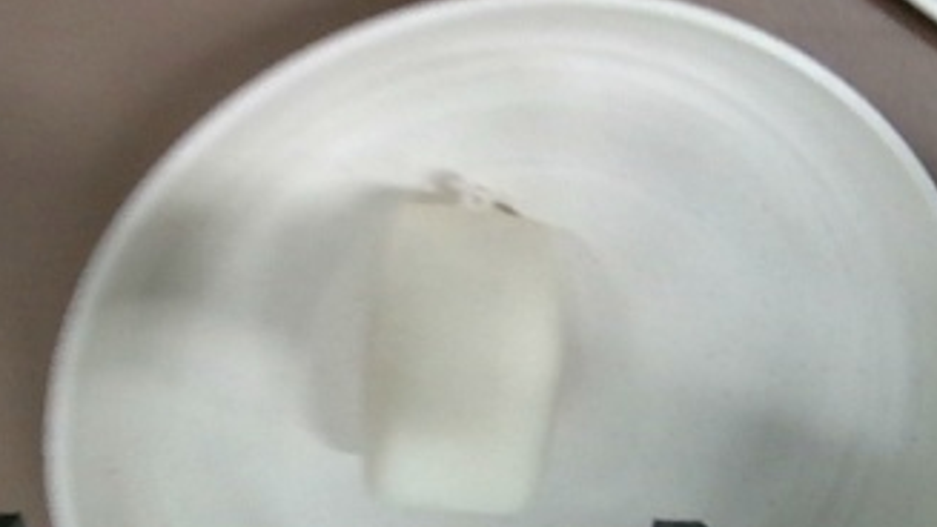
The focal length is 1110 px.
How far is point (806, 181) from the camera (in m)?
0.239
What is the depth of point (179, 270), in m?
0.239
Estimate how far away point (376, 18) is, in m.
0.233
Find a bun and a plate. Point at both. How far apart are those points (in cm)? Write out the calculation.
Bun: at (462, 382), depth ~ 23.0 cm
Plate: at (772, 333), depth ~ 25.6 cm
Offset across the image ~ 7.3 cm
Depth offset = 25.6 - 23.0 = 2.6 cm
Total distance = sqrt(offset across the image**2 + depth offset**2) = sqrt(7.3**2 + 2.6**2) = 7.7 cm
